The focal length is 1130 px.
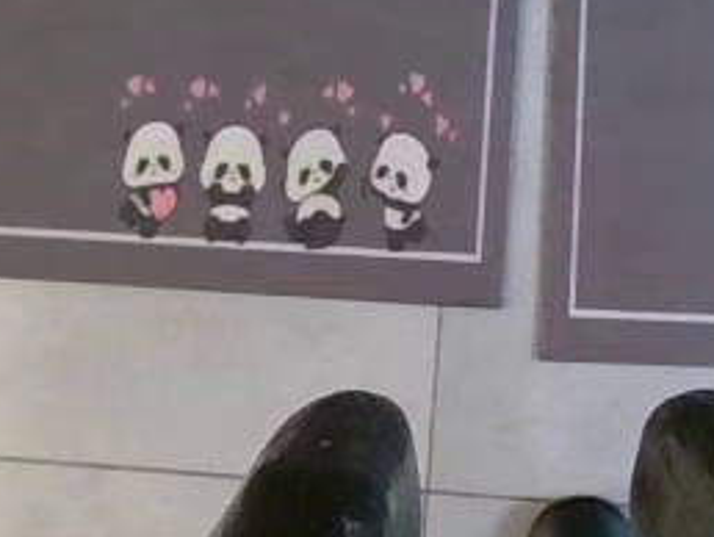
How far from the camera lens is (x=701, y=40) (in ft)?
2.173

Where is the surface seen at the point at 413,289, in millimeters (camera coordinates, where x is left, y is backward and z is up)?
(-34, -666, -13)

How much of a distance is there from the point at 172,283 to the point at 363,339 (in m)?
0.119

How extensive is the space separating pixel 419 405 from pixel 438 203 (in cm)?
12.0

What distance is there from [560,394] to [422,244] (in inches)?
4.72

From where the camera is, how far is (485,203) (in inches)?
26.26

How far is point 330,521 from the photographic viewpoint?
0.073 metres

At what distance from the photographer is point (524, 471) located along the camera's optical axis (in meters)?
0.648

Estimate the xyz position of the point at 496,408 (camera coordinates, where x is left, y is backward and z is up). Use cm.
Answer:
(-8.2, -65.4, -8.2)

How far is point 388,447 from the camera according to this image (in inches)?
3.73

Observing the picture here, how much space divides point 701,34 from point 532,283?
0.178 m

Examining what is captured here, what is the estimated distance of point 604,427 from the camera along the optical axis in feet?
2.116

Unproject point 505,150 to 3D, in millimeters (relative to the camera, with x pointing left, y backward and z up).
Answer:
(-88, -669, 69)

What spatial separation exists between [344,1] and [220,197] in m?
0.139

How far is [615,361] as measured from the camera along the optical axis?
0.647m

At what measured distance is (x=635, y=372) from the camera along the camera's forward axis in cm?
64.6

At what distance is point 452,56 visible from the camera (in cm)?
68.0

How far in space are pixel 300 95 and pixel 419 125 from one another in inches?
2.90
